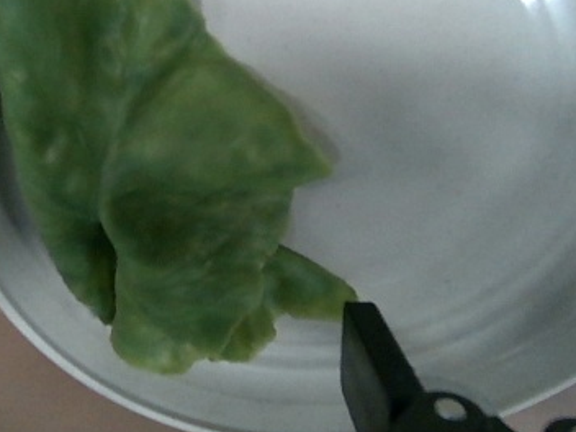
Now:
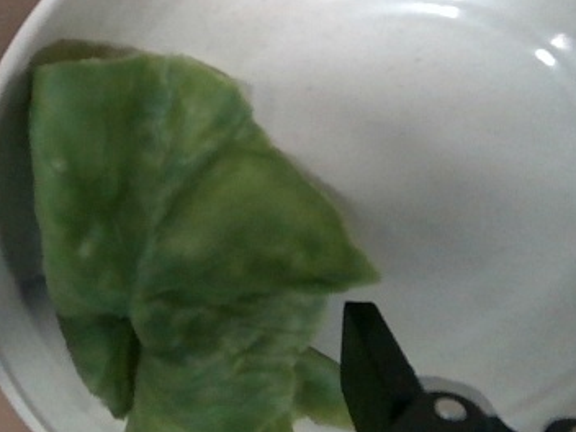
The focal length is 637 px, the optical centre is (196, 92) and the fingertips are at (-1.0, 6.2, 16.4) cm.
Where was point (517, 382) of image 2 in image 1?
[483, 269]
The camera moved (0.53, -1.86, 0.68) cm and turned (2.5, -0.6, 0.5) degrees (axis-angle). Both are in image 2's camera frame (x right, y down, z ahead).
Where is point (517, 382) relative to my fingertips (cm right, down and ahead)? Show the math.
Same point in image 1: (483, 269)
Lens distortion: small
With the camera's turn undone = (483, 269) rotated by (-2.5, 0.6, -0.5) degrees = (497, 298)
Shift in y = 298 − 382 = -84 px
Pixels from centre = 298 − 92 = 206 px
Depth = (focal length × move down − pixels from centre × move ahead) / shift = (637 × (-1.86) − 206 × 0.68) / (-84) = (-1184.82 − 140.08) / (-84) = -1324.9 / (-84) = 15.8 cm
Right of the camera = (x − centre x) × depth / focal length = (517 − 196) × 15.8 / 637 = 8.0 cm
Down from the camera = (y − centre y) × depth / focal length = (382 − 92) × 15.8 / 637 = 7.2 cm
From the fingertips = (right, down, depth) − fingertips = (8.0, 7.2, 15.8) − (-1.0, 6.2, 16.4) = (9.0, 1.0, -0.6) cm
Between the fingers? no
